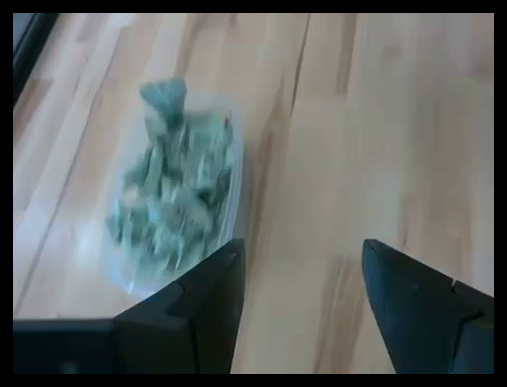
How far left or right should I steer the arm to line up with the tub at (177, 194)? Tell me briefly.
Approximately 74 millimetres to the left.
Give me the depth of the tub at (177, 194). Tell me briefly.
The camera is 212 millimetres from the tub at (177, 194).
